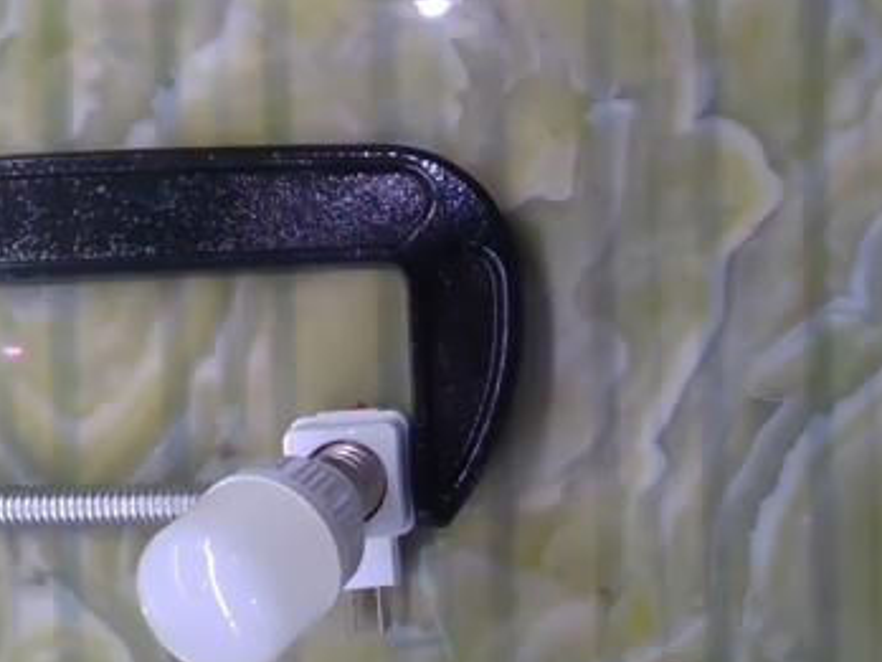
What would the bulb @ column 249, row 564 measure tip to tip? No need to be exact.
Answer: 3 inches.
